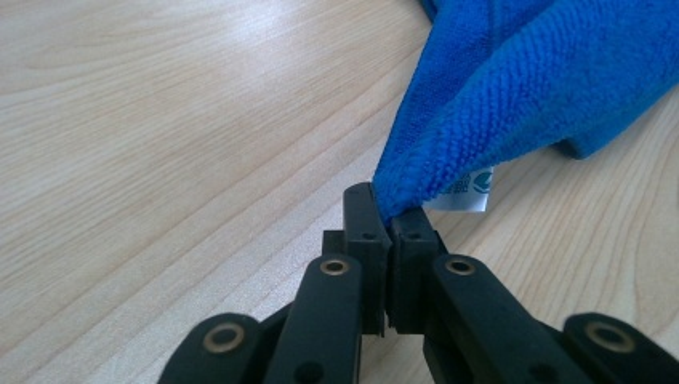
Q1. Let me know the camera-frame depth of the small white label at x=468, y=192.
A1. The small white label at x=468, y=192 sits about 11.0 centimetres away.

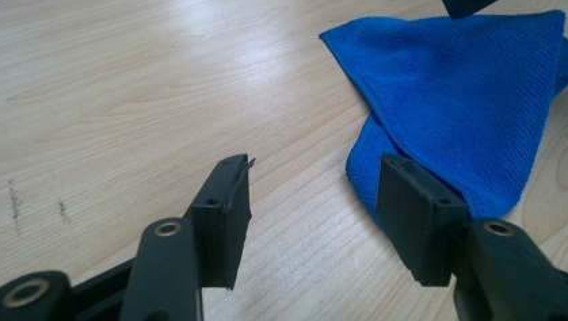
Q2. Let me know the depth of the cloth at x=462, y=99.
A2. The cloth at x=462, y=99 sits about 20.1 centimetres away.

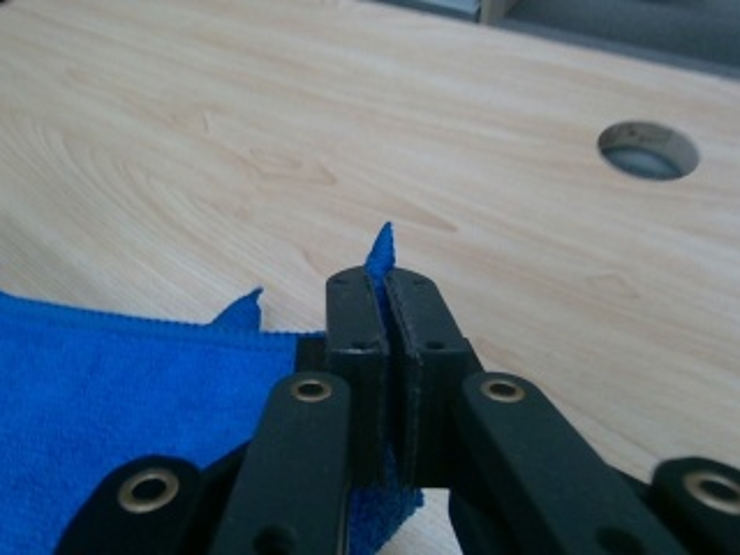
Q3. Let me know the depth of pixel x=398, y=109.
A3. Pixel x=398, y=109 sits about 31.4 centimetres away.

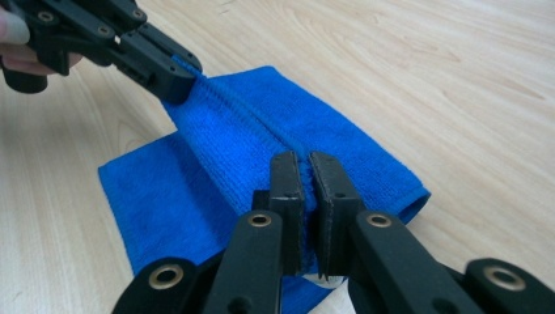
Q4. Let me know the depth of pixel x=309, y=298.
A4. Pixel x=309, y=298 sits about 14.4 centimetres away.

